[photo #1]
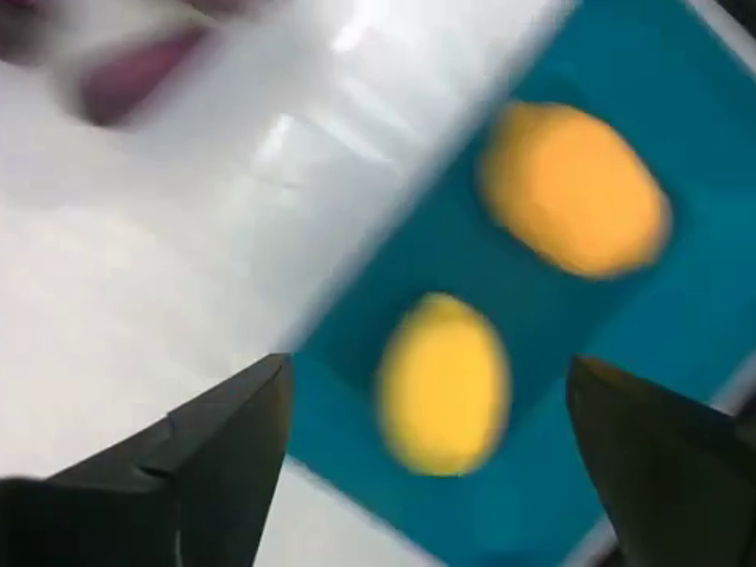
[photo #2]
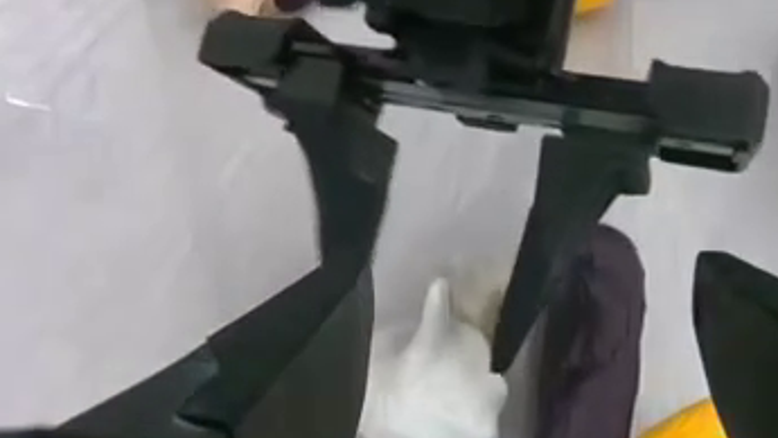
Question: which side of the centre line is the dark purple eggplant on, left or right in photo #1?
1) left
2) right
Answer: 1

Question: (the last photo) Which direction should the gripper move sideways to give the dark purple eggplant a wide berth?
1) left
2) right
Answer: 1

